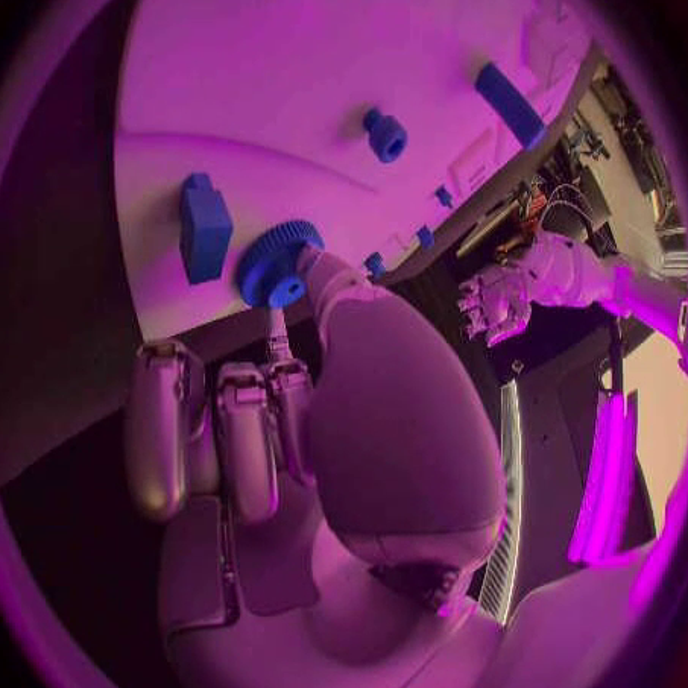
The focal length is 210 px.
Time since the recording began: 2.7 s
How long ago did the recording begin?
2.7 seconds
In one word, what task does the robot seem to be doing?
Grasping
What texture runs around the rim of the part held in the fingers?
Evenly spaced ridges, or teeth
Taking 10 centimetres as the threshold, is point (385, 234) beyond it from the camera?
Yes
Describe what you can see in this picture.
A robot hand is holding a round blue part with ridged edges beside a pale work surface lit in purple. Several other blue pieces of different shapes are spread over the surface. Another robot hand and some cluttered equipment are visible off to the right.
